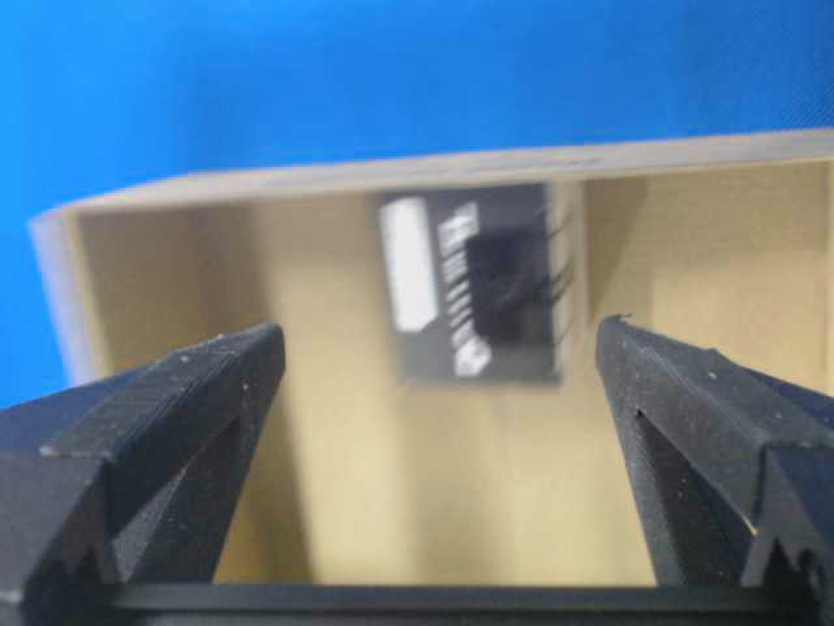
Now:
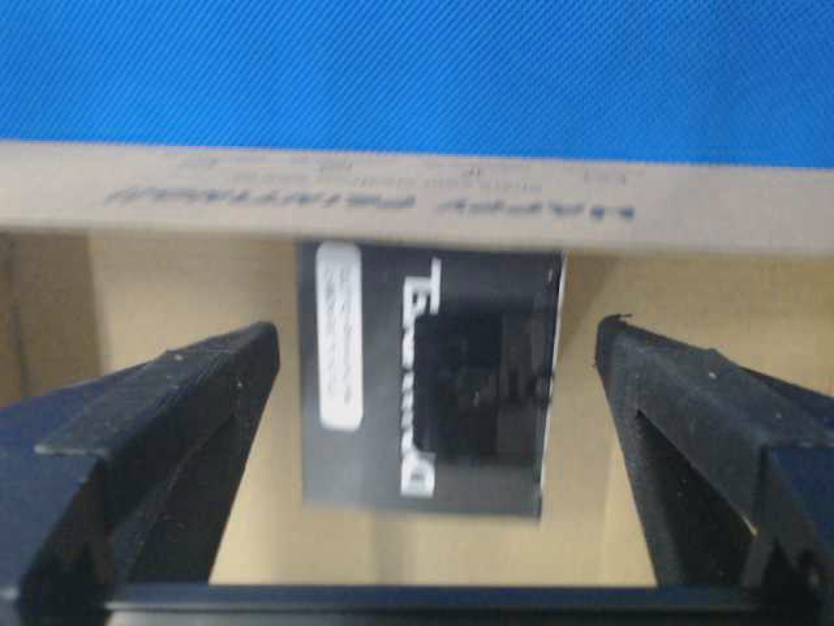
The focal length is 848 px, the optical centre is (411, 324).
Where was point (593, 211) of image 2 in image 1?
[570, 163]
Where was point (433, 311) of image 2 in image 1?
[471, 237]
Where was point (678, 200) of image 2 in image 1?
[640, 152]
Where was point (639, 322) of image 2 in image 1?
[653, 264]
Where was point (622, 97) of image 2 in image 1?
[618, 96]
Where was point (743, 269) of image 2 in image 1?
[728, 214]
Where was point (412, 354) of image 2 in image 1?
[461, 269]
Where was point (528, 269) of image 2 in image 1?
[530, 202]
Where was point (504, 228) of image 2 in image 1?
[506, 172]
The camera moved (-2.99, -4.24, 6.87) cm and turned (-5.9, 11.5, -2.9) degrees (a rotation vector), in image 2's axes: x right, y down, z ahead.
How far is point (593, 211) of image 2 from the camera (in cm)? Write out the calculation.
Same point in image 1: (570, 163)
Lens distortion: small
Without the rotation = (570, 163) rotated by (5.9, -11.5, 2.9) degrees = (410, 78)
Shift in x = 410 - 593 = -183 px
Pixels from centre = 410 - 411 = -1 px
Depth = (focal length * move right - pixels from centre * move ahead) / shift = (848 * (-2.99) - (-1) * 6.87) / (-183) = (-2535.52 - (-6.87)) / (-183) = -2528.65 / (-183) = 13.8 cm
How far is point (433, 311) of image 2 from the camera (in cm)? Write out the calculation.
Same point in image 1: (471, 237)
Lens distortion: small
Without the rotation = (471, 237) rotated by (5.9, -11.5, 2.9) degrees = (306, 145)
Shift in y = 145 - 311 = -166 px
Pixels from centre = 145 - 324 = -179 px
Depth = (focal length * move down - pixels from centre * move ahead) / shift = (848 * (-4.24) - (-179) * 6.87) / (-166) = (-3595.52 - (-1229.73)) / (-166) = -2365.79 / (-166) = 14.3 cm
